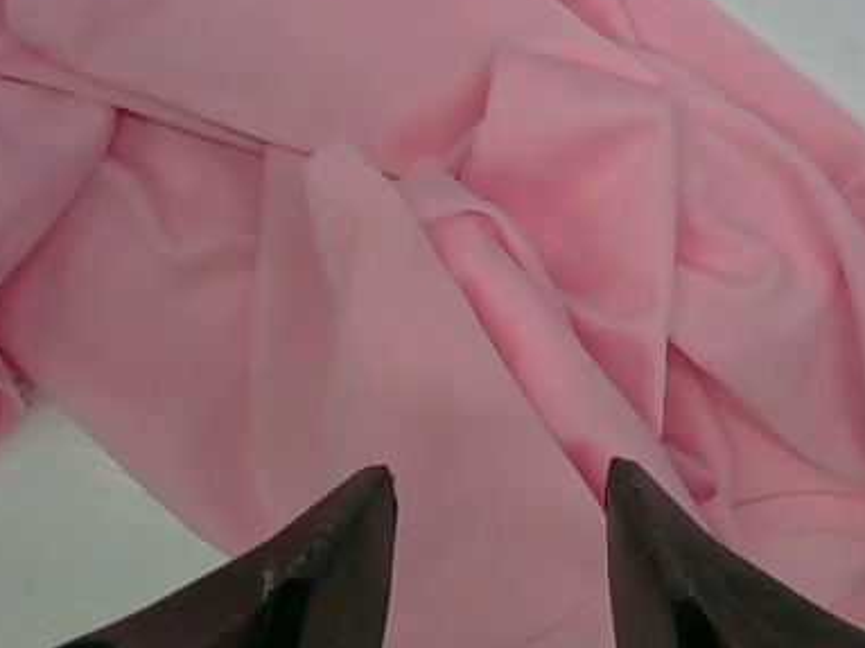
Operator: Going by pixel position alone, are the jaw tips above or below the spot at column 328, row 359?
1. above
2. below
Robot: 2. below
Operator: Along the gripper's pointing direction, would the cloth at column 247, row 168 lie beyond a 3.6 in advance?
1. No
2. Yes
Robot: 2. Yes
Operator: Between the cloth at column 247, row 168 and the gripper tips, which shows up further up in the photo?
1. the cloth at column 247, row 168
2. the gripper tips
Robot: 1. the cloth at column 247, row 168
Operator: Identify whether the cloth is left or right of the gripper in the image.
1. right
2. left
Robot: 2. left
